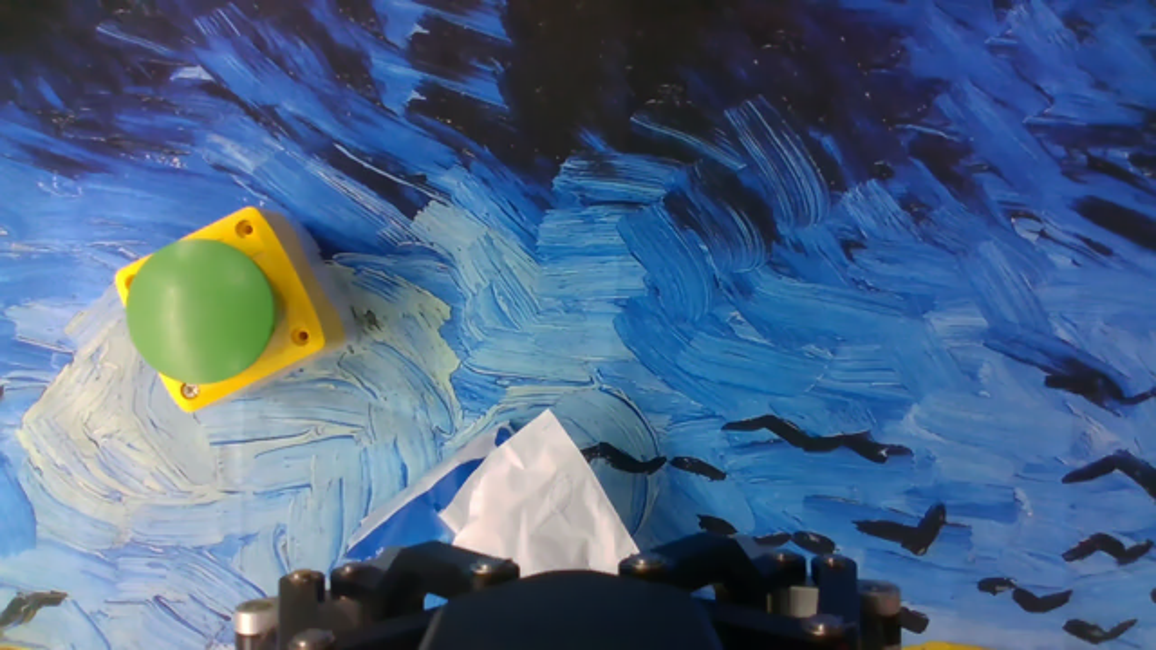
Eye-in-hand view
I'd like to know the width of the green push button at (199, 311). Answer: 5.8 cm
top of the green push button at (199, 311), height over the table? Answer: 8.8 cm
